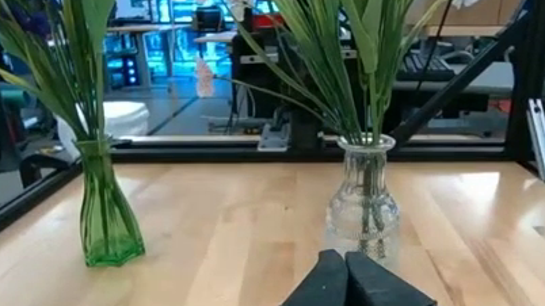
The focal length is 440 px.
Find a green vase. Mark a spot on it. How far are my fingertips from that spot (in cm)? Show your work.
Where the fingertips would meet: at (346, 280), depth ≈ 11.0 cm
Green vase: at (110, 234), depth ≈ 43.6 cm
Forward = object depth - fingertip depth = 43.6 - 11.0 = 32.6 cm
Right of the fingertips ≈ -20.5 cm
Down from the fingertips ≈ 1.2 cm
Distance = √(forward² + right² + down²) = √(32.6² + (-20.5)² + 1.2²) = 38.5 cm
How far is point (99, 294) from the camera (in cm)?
39.7
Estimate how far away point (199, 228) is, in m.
0.522
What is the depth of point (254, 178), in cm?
68.1
